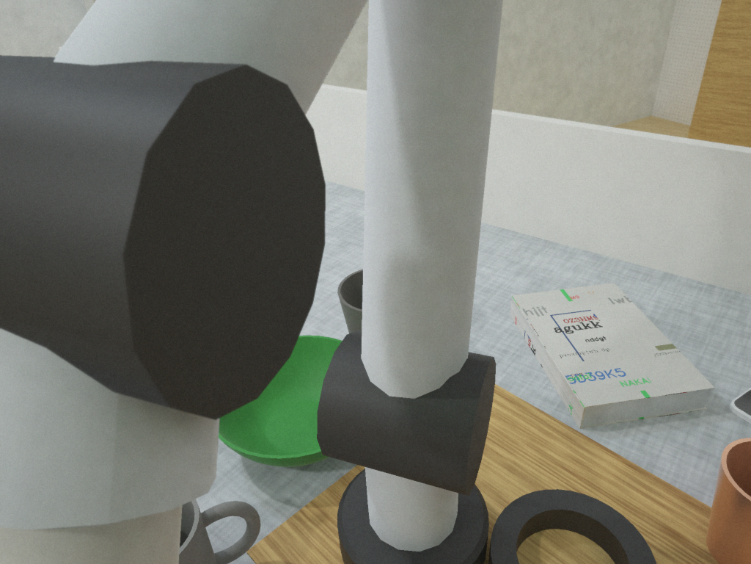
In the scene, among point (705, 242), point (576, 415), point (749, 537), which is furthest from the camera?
point (705, 242)

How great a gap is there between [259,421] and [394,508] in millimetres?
216

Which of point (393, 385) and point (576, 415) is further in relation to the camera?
point (576, 415)

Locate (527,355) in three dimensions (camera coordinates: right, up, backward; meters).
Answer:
(0.167, -0.080, -0.625)

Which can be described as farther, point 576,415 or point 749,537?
point 576,415

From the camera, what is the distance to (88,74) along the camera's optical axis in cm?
12.6

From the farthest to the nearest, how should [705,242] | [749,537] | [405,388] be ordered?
[705,242] → [749,537] → [405,388]

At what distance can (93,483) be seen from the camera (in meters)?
0.125

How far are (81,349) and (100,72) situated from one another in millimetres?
61

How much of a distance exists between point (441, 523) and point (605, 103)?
3.775 meters

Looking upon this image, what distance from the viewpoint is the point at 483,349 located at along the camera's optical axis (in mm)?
636

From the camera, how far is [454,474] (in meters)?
0.321

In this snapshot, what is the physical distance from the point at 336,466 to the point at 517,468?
0.158 m

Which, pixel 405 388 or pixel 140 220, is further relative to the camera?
pixel 405 388

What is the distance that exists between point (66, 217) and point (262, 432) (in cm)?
46.1

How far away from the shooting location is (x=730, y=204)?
671mm

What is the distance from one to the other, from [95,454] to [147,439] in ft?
0.037

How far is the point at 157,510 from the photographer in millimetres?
133

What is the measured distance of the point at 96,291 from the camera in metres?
0.108

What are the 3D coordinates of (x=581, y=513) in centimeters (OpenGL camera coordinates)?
(15.4, -17.3, -42.8)

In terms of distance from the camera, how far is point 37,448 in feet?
0.398

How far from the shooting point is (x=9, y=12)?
1.935 meters

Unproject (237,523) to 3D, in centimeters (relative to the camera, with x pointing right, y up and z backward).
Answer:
(-11.2, -19.6, -46.4)
